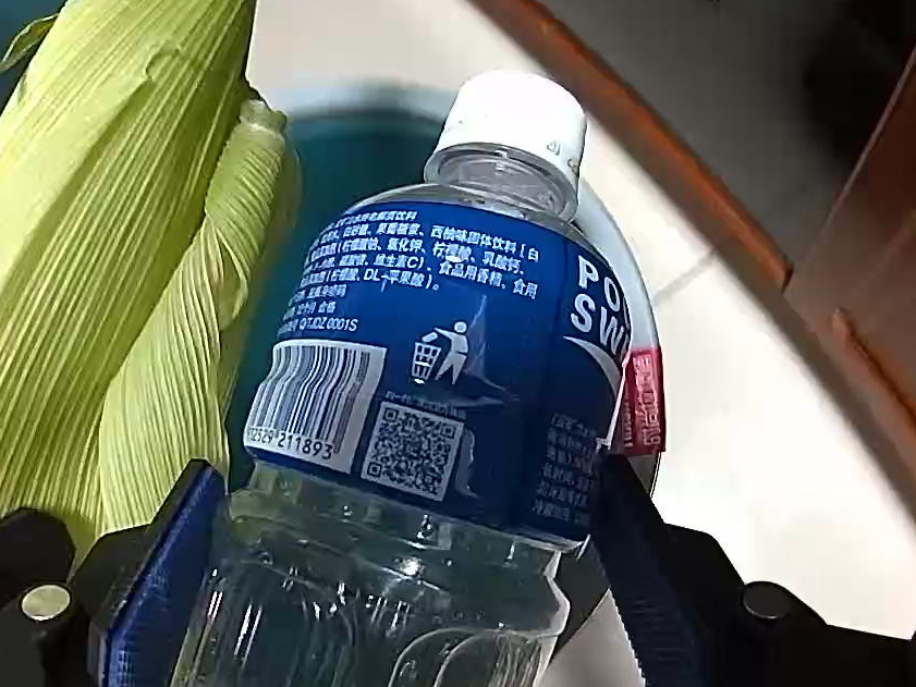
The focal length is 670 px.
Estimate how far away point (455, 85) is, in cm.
74.9
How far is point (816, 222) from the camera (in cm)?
38.4
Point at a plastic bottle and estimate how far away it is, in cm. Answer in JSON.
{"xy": [381, 610], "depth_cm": 8.5}
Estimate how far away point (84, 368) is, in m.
0.107
